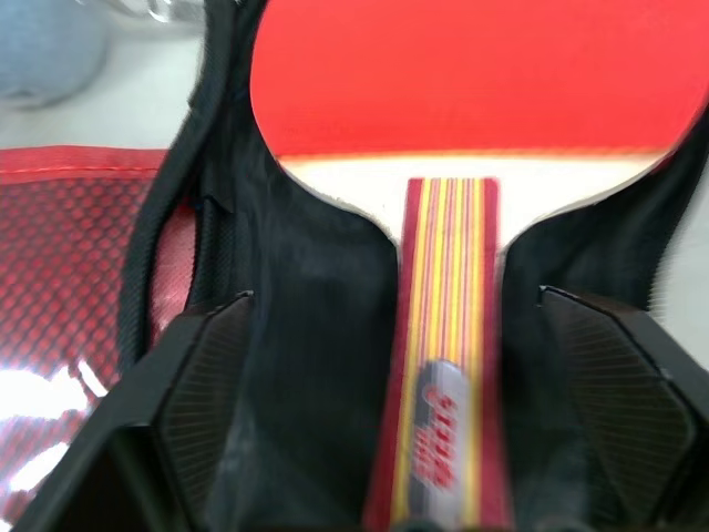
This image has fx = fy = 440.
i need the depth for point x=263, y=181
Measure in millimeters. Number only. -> 162
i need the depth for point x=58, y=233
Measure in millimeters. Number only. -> 161
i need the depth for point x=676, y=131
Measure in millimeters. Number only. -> 128
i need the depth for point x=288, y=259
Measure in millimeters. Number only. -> 149
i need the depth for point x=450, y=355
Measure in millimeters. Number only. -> 108
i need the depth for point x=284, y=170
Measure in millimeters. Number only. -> 155
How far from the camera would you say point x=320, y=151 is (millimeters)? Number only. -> 150
